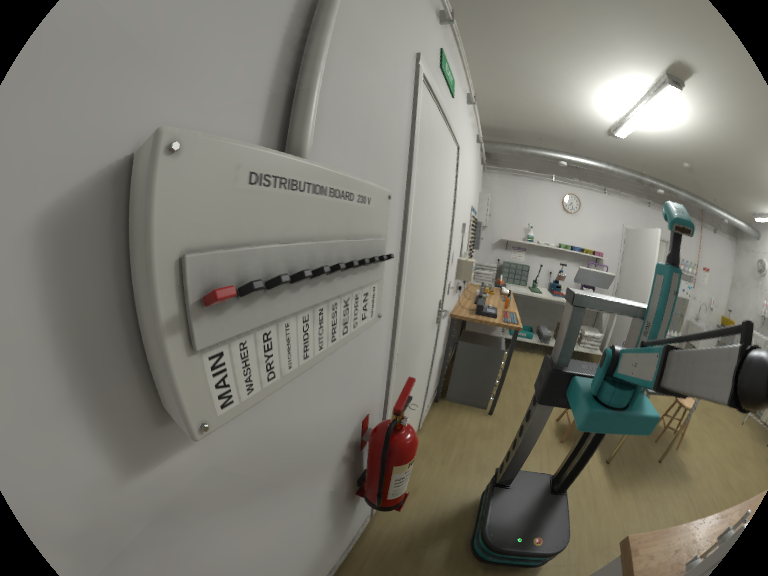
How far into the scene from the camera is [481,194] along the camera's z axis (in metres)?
3.250

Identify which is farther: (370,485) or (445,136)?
(445,136)

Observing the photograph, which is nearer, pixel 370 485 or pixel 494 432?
pixel 370 485

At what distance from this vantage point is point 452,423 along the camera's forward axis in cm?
189.6

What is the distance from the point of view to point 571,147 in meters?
2.488

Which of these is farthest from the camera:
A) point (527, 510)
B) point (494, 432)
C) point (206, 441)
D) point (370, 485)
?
point (494, 432)

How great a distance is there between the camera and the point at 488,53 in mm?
1254

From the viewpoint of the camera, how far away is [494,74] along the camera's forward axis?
4.971ft

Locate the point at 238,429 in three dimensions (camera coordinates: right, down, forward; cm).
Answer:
(-19.3, 18.8, 27.5)

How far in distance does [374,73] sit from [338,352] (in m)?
0.578

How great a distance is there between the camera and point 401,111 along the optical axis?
0.563m

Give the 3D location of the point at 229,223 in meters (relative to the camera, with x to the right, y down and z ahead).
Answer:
(-0.115, -0.048, 0.168)

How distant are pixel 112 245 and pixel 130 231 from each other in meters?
0.022

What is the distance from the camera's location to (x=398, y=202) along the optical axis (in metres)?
0.651

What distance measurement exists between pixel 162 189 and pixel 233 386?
166mm

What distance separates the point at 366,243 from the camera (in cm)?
36.7

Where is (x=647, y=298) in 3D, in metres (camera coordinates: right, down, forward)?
(3.238, 0.129, 2.045)

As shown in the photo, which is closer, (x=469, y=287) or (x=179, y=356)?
(x=179, y=356)

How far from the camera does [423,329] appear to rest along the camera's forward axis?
1.215 metres

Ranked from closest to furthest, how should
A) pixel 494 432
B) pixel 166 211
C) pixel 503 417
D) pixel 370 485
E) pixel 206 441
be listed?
pixel 166 211 < pixel 206 441 < pixel 370 485 < pixel 494 432 < pixel 503 417

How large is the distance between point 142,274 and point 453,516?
1.702m

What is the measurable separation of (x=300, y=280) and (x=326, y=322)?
0.338 ft

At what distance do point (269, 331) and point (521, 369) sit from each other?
10.667 ft
